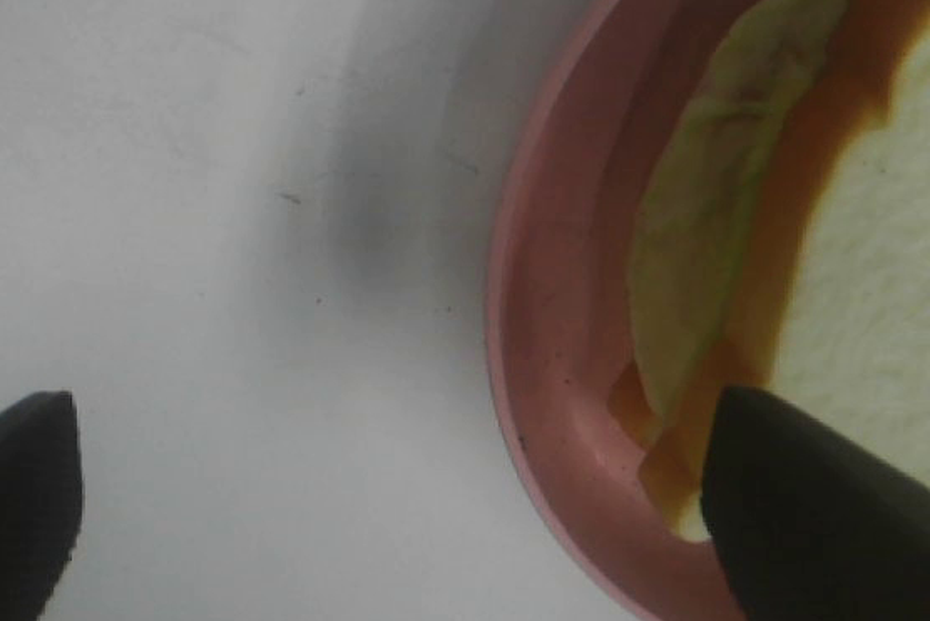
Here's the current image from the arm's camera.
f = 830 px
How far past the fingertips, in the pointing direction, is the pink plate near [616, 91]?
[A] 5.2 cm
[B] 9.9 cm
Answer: [B] 9.9 cm
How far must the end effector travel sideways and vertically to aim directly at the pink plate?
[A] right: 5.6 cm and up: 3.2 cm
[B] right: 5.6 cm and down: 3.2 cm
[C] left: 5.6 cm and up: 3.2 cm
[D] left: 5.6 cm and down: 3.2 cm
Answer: [A] right: 5.6 cm and up: 3.2 cm
